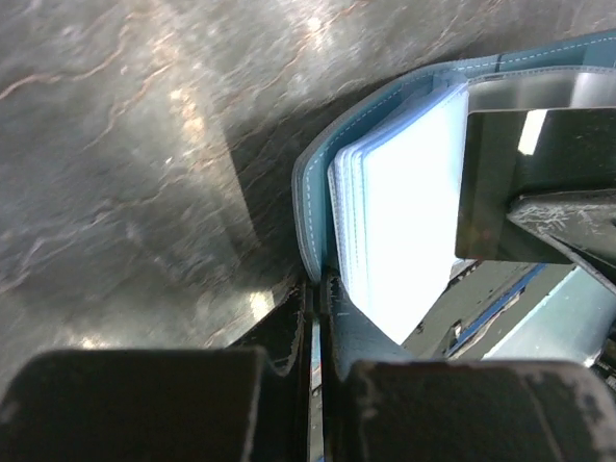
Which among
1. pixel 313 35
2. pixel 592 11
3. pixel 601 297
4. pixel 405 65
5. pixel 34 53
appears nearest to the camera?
pixel 34 53

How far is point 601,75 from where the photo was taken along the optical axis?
136 mm

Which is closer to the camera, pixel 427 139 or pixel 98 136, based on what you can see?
pixel 98 136

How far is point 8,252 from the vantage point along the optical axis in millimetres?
91

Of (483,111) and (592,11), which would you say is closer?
(483,111)

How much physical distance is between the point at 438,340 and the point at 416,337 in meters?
0.029

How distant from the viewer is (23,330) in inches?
3.95

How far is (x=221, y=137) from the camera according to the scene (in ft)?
0.353

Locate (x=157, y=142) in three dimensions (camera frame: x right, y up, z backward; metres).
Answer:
(-0.036, 0.021, -0.099)

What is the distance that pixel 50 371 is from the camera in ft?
0.111

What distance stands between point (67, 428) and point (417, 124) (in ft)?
0.361

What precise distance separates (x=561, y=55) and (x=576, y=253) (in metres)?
0.078

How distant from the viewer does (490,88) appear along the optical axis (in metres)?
0.139

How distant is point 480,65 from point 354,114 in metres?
0.057

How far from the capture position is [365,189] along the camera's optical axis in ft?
0.367

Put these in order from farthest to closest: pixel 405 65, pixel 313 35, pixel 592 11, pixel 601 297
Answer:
pixel 601 297, pixel 592 11, pixel 405 65, pixel 313 35

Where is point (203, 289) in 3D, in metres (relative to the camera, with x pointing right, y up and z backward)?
(-0.032, -0.018, -0.127)

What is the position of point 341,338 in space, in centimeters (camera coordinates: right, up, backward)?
(0.7, -2.2, -8.5)

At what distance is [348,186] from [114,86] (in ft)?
0.195

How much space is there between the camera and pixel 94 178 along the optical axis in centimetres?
9.4

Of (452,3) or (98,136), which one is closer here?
(98,136)

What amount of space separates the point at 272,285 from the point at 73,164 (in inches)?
2.95

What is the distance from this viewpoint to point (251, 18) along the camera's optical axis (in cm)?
9.8
